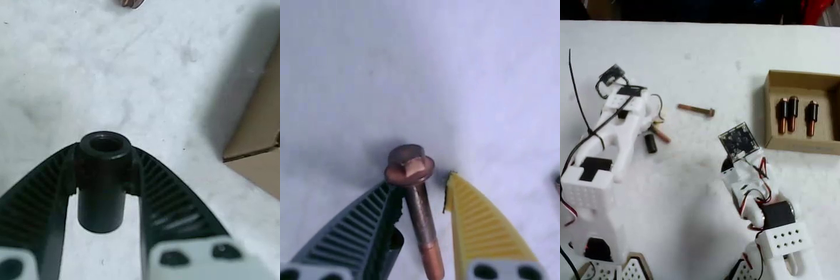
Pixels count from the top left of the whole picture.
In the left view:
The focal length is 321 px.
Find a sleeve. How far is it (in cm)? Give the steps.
Location: (101, 187)
Endpoints: (106, 132), (106, 232)
Span in pixels = 232 - 132 = 100 px
Physical span: about 4.1 cm
Depth = focal length * physical span / span in pixels = 321 * 4.1 / 100 = 13.2 cm
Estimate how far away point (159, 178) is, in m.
0.111
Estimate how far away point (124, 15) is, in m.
0.214
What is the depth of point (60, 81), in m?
0.193
